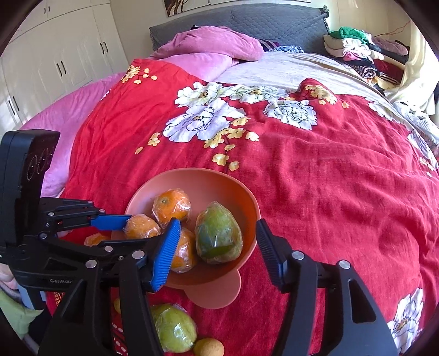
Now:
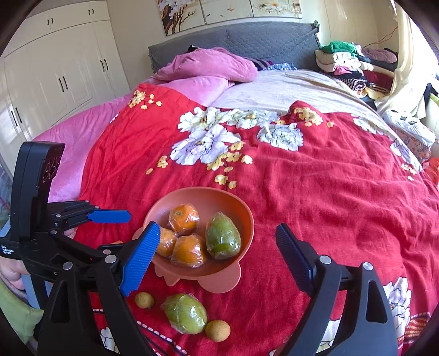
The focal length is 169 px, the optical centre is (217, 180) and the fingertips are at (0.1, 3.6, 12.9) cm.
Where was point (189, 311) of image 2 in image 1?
[172, 330]
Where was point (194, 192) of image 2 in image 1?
[187, 175]
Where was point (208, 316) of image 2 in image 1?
[199, 331]
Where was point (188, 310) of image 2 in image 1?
[171, 329]
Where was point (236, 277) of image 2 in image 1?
[234, 290]
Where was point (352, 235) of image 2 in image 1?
[375, 236]
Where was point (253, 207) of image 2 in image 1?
[259, 195]
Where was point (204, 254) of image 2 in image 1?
[193, 256]
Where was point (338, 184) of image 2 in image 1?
[360, 172]
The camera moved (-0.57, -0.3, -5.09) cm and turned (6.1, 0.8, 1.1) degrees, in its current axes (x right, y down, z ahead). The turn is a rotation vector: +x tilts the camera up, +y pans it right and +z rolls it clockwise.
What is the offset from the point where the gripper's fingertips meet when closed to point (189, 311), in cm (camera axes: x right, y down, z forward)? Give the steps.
Match in image 1: (172, 330)
Lens distortion: too large to triangulate
Estimated depth ≈ 12.6 cm
Right of the camera ≈ -2.8 cm
Down from the camera ≈ 12.8 cm
Offset = (right, down, depth) − fingertips = (-2.8, 12.8, 12.6) − (0.1, 3.6, 12.9) = (-2.9, 9.2, -0.3) cm
Between the fingers? no
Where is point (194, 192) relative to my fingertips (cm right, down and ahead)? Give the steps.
Match in image 1: (187, 175)
Lens distortion: small
With the camera's turn undone = (187, 175) rotated by (-6.1, -0.8, -1.1) degrees = (185, 194)
Shift in x = 185 − 194 = -9 px, too small to triangulate
Estimated depth ≈ 25.6 cm
Right of the camera = (x − centre x) × depth / focal length = (194 − 217) × 25.6 / 169 = -3.5 cm
Down from the camera = (y − centre y) × depth / focal length = (192 − 180) × 25.6 / 169 = 1.8 cm
Offset = (right, down, depth) − fingertips = (-3.5, 1.8, 25.6) − (0.1, 3.6, 12.9) = (-3.6, -1.8, 12.7) cm
Between the fingers? no
